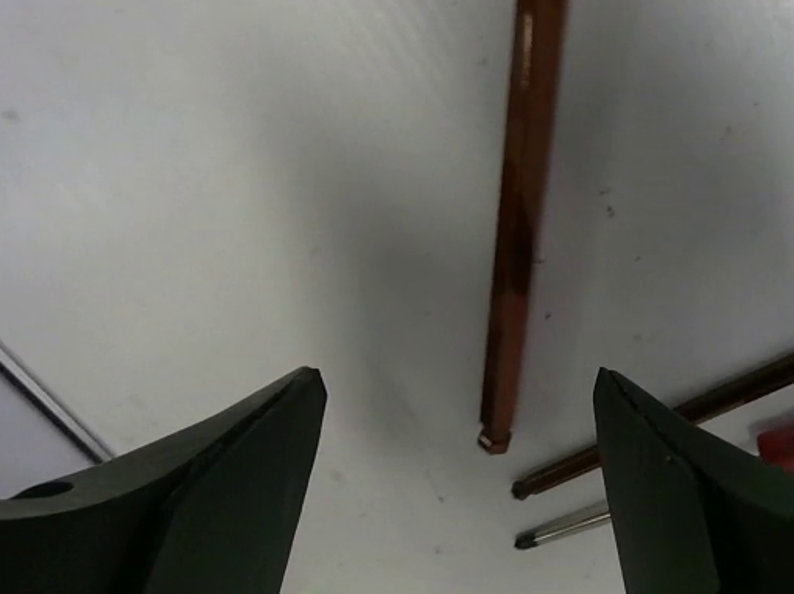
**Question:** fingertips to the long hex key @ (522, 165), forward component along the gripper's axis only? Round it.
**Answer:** 3 centimetres

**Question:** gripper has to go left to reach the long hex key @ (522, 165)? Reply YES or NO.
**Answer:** NO

